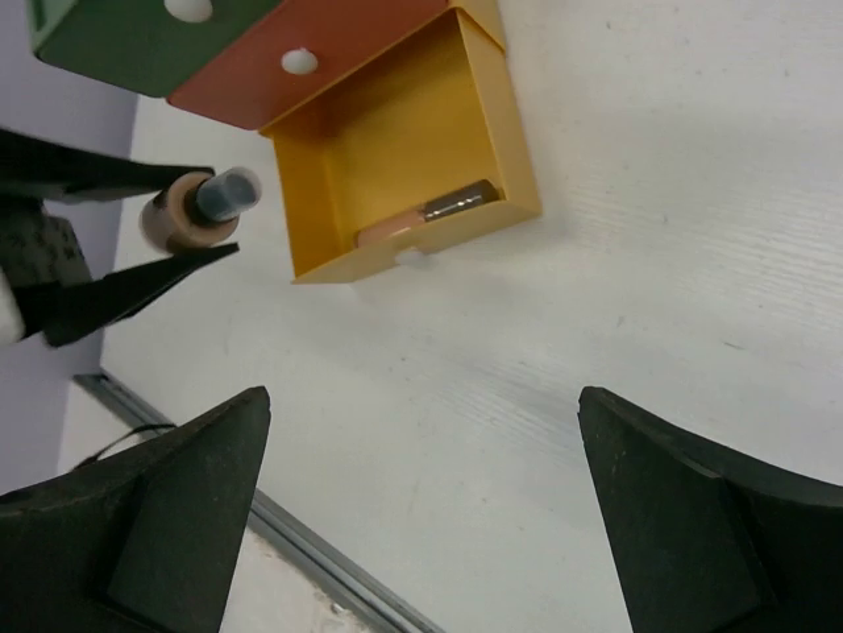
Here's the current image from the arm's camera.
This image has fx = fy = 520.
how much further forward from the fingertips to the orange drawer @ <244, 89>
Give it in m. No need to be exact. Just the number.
0.26
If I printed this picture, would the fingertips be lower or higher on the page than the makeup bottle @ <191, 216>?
Lower
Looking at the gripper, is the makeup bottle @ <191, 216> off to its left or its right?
left
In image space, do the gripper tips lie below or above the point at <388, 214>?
Below
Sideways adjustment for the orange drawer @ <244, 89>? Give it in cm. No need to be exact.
left: 12
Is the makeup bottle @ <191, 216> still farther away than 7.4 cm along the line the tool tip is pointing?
Yep
